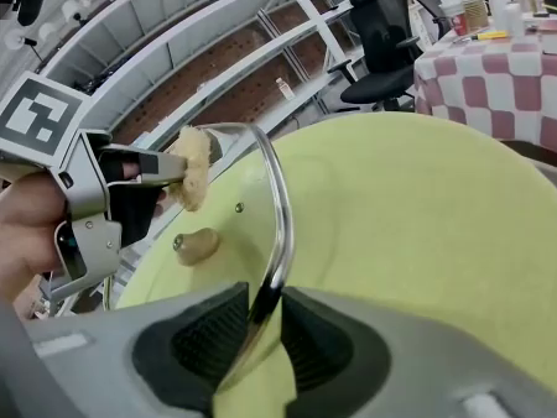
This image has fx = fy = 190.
1. How far is the tan knob from me, looking through this camera (centimeters)? A rough figure will do. Return JSON.
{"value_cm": 21}
2. how long is the tan knob actually, not in the image
Give it in centimeters. A rough figure will do. Return JSON.
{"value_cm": 6}
